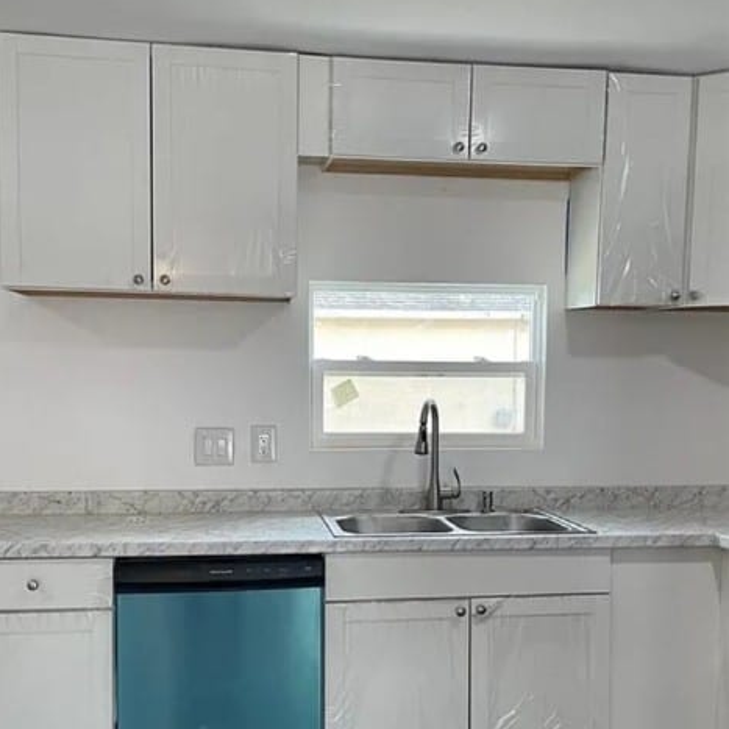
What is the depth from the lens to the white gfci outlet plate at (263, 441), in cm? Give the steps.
Edges: (263, 425), (263, 463)
Real size parallel to the image plane ≈ 13.8 cm
Size in pixels = 463 − 425 = 38 px
Focal length ≈ 860 px
Depth = focal length × real size / size in pixels = 860 × 13.8 / 38 = 312.3 cm
